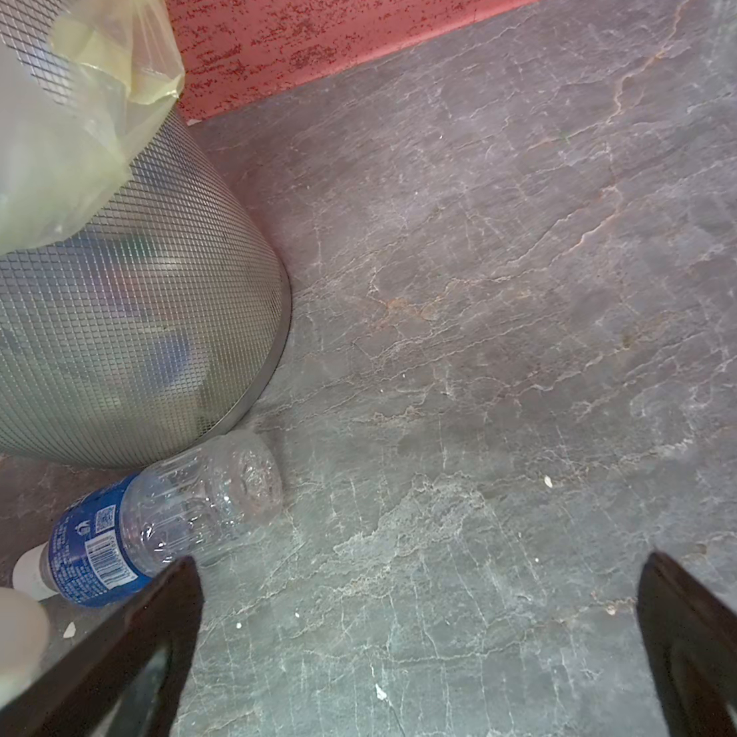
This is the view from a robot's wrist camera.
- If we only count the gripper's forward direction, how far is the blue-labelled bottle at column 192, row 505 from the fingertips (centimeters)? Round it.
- The remaining forward travel before the fingers are even with the blue-labelled bottle at column 192, row 505 is 12 cm.
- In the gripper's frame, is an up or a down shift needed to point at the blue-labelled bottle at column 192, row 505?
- In gripper coordinates, pointing straight at the blue-labelled bottle at column 192, row 505 requires the gripper to move down.
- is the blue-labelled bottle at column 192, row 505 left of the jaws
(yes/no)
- Yes.
